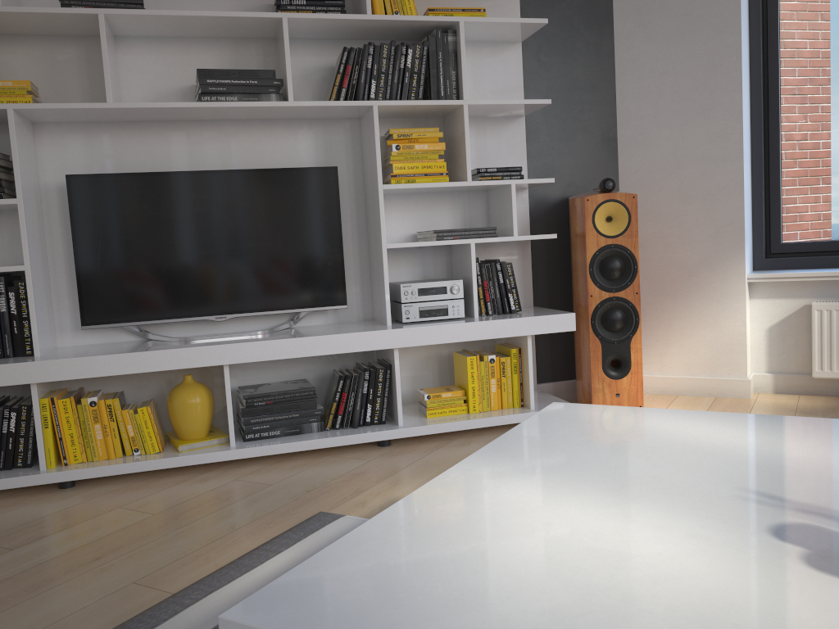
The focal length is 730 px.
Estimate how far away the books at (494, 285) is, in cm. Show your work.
Edges: (488, 259), (499, 314)
True size ≈ 26.1 cm
Apparent size = √((499 − 488)² + (314 − 259)²) = 56 px
Distance from the camera = focal length × true size / apparent size = 730 × 26.1 / 56 = 340.2 cm
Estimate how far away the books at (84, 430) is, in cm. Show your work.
Edges: (78, 399), (91, 461)
True size ≈ 24.9 cm
Apparent size = √((91 − 78)² + (461 − 399)²) = 63 px
Distance from the camera = focal length × true size / apparent size = 730 × 24.9 / 63 = 288.5 cm
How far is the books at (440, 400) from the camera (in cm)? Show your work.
Edges: (419, 402), (467, 398)
True size ≈ 21.7 cm
Apparent size = √((467 − 419)² + (402 − 398)²) = 48 px
Distance from the camera = focal length × true size / apparent size = 730 × 21.7 / 48 = 330.0 cm
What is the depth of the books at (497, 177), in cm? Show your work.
Edges: (471, 178), (523, 176)
True size ≈ 23.7 cm
Apparent size = √((523 − 471)² + (178 − 176)²) = 52 px
Distance from the camera = focal length × true size / apparent size = 730 × 23.7 / 52 = 332.7 cm
